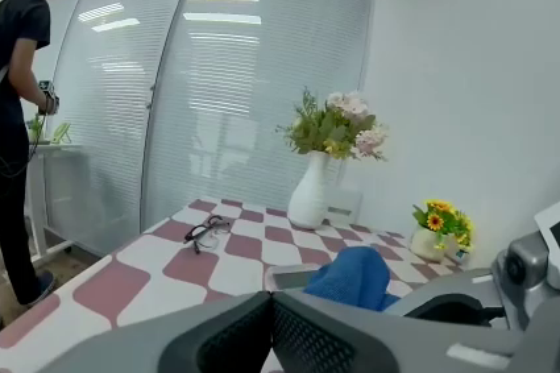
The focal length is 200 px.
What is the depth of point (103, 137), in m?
0.994
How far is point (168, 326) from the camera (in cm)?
6.2
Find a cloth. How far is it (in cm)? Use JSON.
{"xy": [352, 277], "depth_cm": 14.5}
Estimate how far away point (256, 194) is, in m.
1.016
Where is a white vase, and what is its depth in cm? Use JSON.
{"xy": [310, 193], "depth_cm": 49.2}
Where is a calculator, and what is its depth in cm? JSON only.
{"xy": [295, 280], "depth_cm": 23.7}
